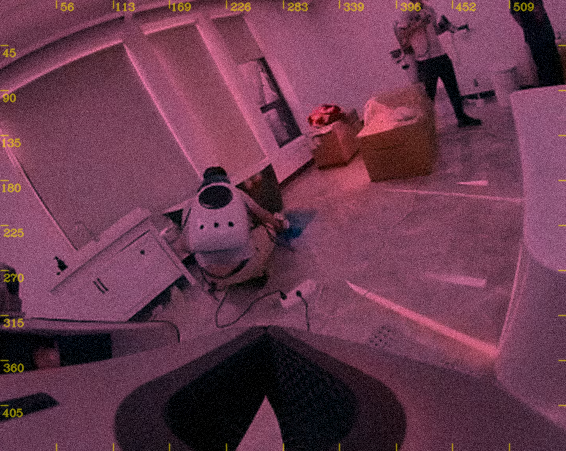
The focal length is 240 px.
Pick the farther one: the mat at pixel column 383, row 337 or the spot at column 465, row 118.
the spot at column 465, row 118

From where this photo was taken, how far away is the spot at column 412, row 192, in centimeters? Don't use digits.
one hundred seventy-seven centimetres

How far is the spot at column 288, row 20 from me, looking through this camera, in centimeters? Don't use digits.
three hundred twenty-five centimetres

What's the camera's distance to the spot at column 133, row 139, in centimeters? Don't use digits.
two hundred seventeen centimetres

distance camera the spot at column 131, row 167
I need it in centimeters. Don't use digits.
two hundred nineteen centimetres

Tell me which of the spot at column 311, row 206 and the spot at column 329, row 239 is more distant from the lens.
the spot at column 311, row 206

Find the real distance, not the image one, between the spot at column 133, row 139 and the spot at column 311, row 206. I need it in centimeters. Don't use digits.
two hundred three centimetres

